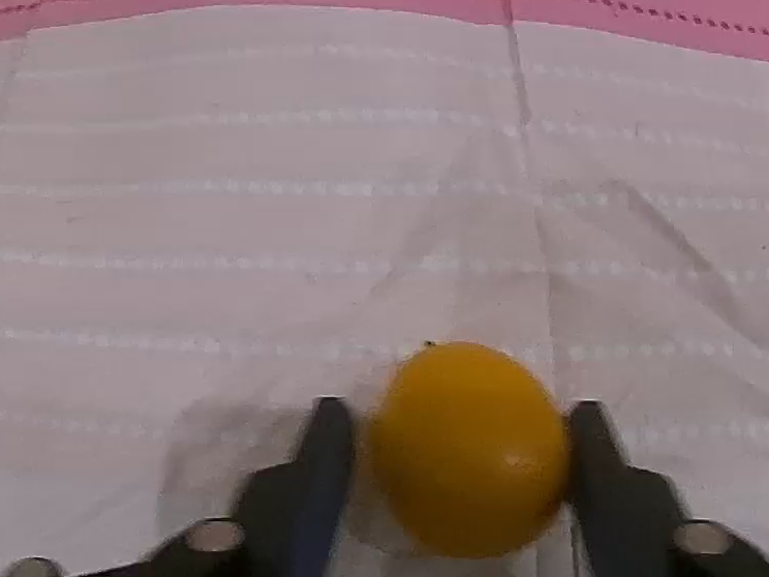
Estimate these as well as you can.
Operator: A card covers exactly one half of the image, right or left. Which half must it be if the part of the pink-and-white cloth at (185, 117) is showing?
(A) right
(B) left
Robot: (A) right
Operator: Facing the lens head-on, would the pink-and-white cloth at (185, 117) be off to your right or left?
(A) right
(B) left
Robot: (A) right
